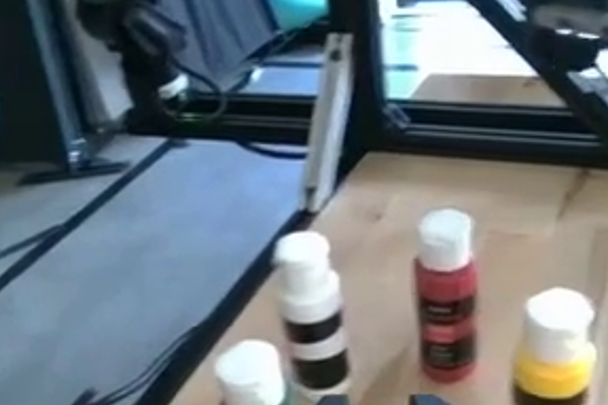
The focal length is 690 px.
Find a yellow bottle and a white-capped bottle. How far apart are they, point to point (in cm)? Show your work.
Yellow bottle: pixel (553, 361), depth ~ 28.9 cm
White-capped bottle: pixel (308, 278), depth ~ 34.9 cm
Offset in the image plane ~ 11.1 cm
Depth offset = 34.9 - 28.9 = 6.0 cm
Total distance = sqrt(offset in the image plane**2 + depth offset**2) = sqrt(11.1**2 + 6.0**2) = 12.6 cm
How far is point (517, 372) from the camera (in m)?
0.305
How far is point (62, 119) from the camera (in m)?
2.543
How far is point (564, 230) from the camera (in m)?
0.496
